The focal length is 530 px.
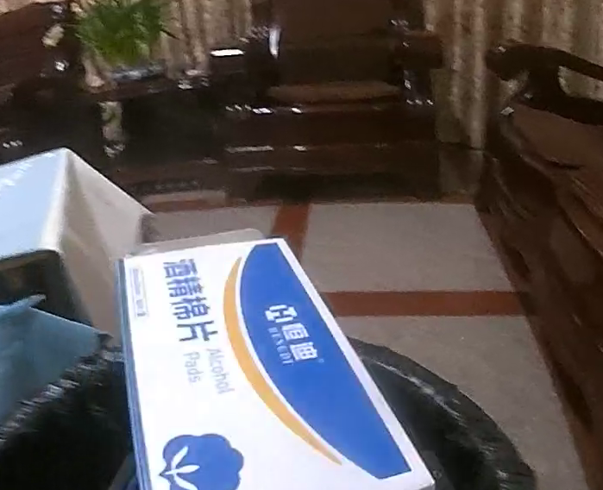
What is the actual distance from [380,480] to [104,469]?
0.310m

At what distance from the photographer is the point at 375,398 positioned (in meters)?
0.114

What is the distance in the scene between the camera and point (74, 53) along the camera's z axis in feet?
8.291

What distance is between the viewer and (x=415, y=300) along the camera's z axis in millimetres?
1382

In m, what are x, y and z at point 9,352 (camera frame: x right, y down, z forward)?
(-0.289, 0.098, 0.462)

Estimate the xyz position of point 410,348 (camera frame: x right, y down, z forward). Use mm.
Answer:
(255, 236, 1206)

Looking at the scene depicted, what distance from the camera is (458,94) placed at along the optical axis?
8.528 feet

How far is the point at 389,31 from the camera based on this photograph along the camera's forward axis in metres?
2.290

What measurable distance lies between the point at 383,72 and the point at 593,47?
1.180 m

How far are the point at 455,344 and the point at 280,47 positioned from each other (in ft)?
5.567

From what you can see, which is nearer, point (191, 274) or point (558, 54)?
point (191, 274)

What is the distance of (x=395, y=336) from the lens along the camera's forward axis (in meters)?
1.249

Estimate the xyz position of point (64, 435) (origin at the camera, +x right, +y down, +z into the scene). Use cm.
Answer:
(-16.0, 12.4, 31.5)

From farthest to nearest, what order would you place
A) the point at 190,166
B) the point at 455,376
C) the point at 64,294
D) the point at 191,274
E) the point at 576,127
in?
the point at 190,166 → the point at 576,127 → the point at 455,376 → the point at 64,294 → the point at 191,274

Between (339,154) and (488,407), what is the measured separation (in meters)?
1.195

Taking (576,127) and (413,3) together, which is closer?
(576,127)

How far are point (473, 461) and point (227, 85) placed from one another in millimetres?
1940

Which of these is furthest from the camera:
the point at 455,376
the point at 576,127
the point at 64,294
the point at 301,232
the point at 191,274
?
the point at 301,232

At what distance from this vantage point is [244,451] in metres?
0.098

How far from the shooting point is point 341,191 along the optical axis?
6.924 feet

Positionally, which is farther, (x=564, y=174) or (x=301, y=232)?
(x=301, y=232)

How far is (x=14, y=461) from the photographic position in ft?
0.928

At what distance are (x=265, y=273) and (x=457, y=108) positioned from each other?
271.0 centimetres
